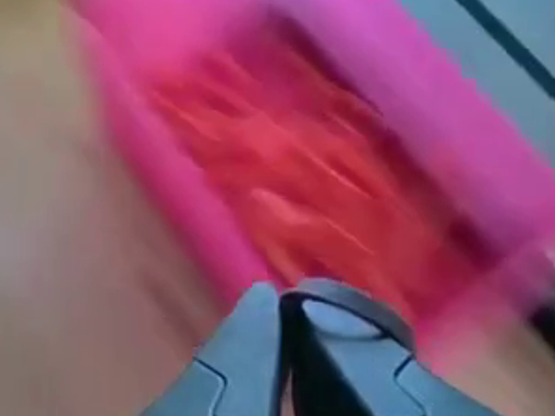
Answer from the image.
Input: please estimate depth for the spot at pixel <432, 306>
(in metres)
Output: 0.264 m
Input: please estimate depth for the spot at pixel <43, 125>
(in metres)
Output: 0.263 m
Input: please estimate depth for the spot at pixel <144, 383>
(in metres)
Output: 0.226 m
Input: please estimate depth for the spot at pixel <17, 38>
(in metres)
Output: 0.281 m
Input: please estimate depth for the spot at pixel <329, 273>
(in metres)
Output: 0.247 m
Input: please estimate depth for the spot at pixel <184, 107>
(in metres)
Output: 0.273 m
